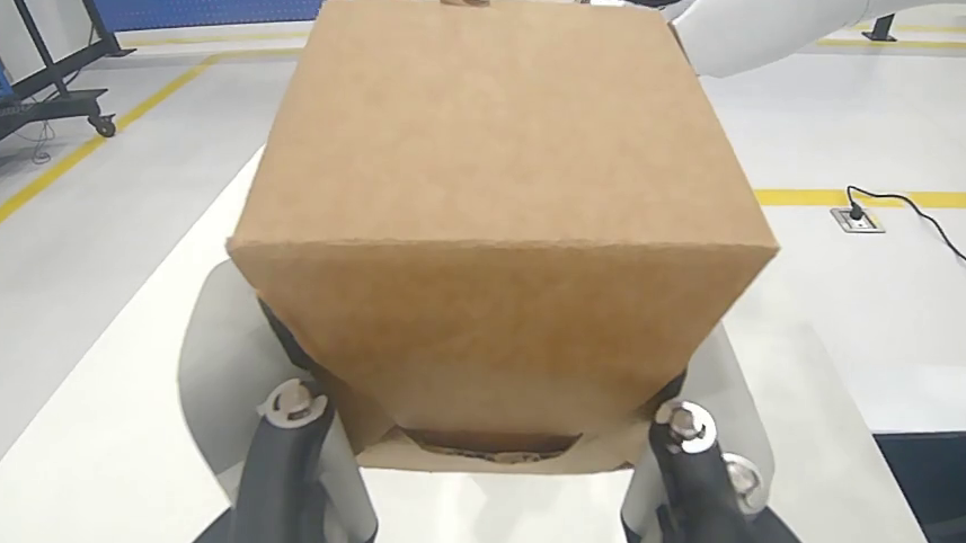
Prompt: Tell me how wide the small brown corrugated cardboard carton near (504,217) is. In centimetres, please. Roughly is fine. Leave out the unit.
Response: 7

Prompt: What depth does the camera see the small brown corrugated cardboard carton near (504,217) at? In centimetres, please. Roughly is fine. Leave out the unit.
Response: 7

